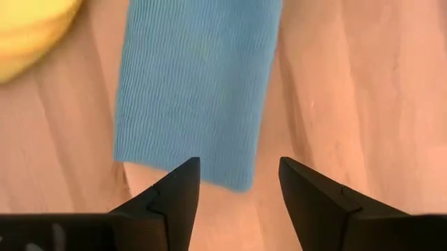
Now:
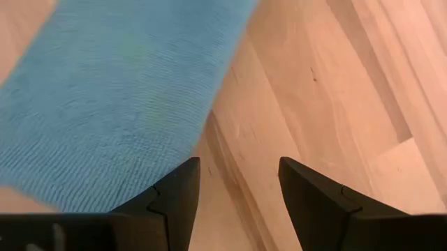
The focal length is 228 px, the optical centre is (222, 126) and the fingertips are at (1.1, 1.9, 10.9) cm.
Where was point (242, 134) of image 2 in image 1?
[315, 107]
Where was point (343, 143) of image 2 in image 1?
[402, 131]
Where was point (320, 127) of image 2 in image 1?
[385, 113]
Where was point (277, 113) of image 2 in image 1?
[350, 94]
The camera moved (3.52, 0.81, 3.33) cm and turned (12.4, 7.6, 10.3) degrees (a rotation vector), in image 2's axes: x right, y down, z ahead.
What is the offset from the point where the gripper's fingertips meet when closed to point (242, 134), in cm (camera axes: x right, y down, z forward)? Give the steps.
Same point in image 1: (315, 107)
Lens distortion: small
Corrected for the turn = (315, 107) rotated by (-12.4, -7.6, -10.3) degrees = (281, 143)
Disparity in x = 281 - 242 = 39 px
Pixels from centre = 281 - 222 = 59 px
Depth = (focal length * move right - pixels from centre * move ahead) / disparity = (228 * 3.52 - 59 * 3.33) / 39 = (802.56 - 196.47) / 39 = 606.09 / 39 = 15.5 cm
Right of the camera = (x - centre x) * depth / focal length = (242 - 222) * 15.5 / 228 = 1.4 cm
Down from the camera = (y - centre y) * depth / focal length = (134 - 126) * 15.5 / 228 = 0.5 cm
From the fingertips = (right, down, depth) - fingertips = (1.4, 0.5, 15.5) - (1.1, 1.9, 10.9) = (0.3, -1.4, 4.6) cm
Is that point where the fingertips would close? no
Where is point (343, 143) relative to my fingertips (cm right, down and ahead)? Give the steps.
Same point in image 1: (402, 131)
Lens distortion: small, but there's too little parallax to triangulate reliably
Depth by eye ~ 16.8 cm
Right of the camera = (x - centre x) * depth / focal length = (343 - 222) * 16.8 / 228 = 8.9 cm
Down from the camera = (y - centre y) * depth / focal length = (143 - 126) * 16.8 / 228 = 1.3 cm
From the fingertips = (right, down, depth) - fingertips = (8.9, 1.3, 16.8) - (1.1, 1.9, 10.9) = (7.8, -0.6, 5.9) cm
Is that point where the fingertips would close? no
